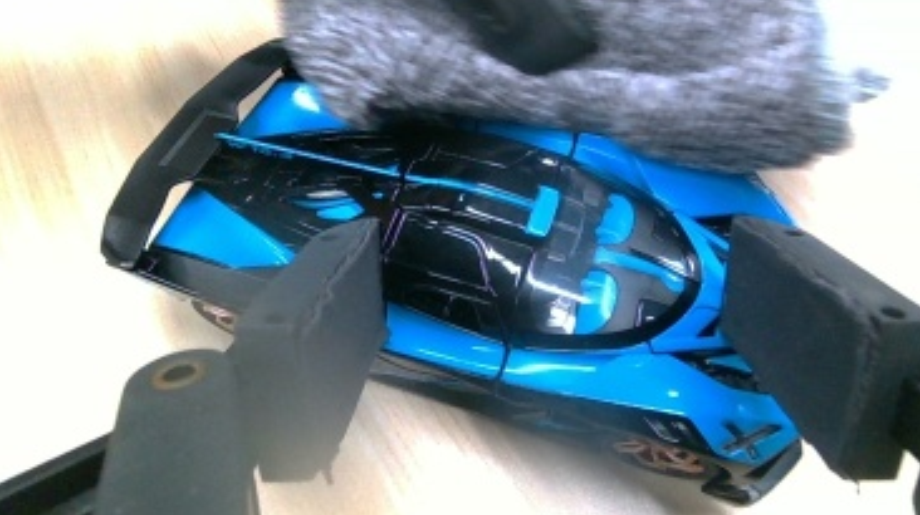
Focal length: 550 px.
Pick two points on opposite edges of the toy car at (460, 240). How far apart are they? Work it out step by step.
Physical span ≈ 12.6 cm
Edges: (160, 136), (718, 331)
Span in pixels = √((718 − 160)² + (331 − 136)²) = 591 px
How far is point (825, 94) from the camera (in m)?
0.105
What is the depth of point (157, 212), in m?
0.113
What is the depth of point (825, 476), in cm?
10.7
